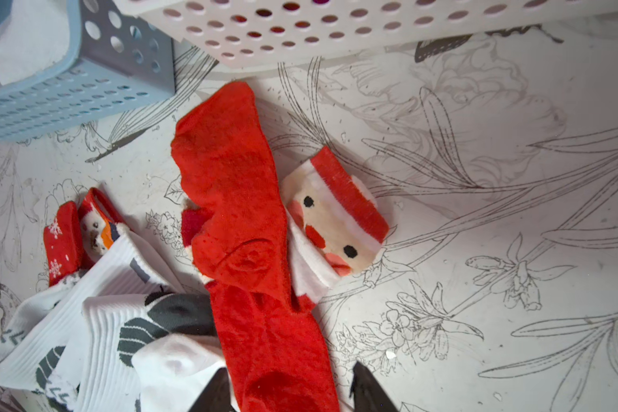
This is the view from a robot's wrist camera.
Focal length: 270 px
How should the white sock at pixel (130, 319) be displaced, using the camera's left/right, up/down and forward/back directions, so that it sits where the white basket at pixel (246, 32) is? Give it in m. right by 0.110, up by 0.174, back by 0.075
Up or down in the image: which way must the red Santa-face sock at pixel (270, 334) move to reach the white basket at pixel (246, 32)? up
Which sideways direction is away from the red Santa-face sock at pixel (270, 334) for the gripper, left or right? right
